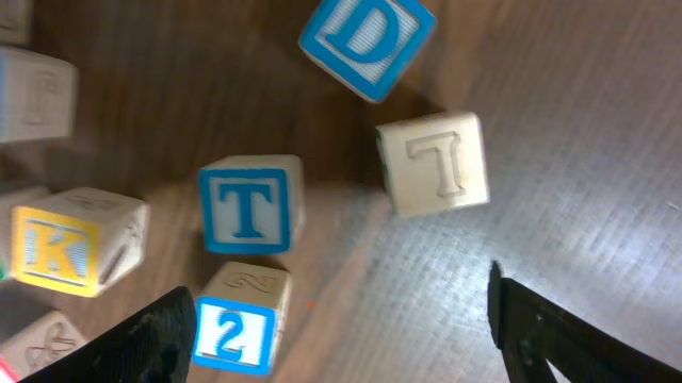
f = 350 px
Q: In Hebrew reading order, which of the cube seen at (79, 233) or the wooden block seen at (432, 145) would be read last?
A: the cube
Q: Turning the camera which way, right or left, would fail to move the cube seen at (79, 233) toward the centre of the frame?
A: right
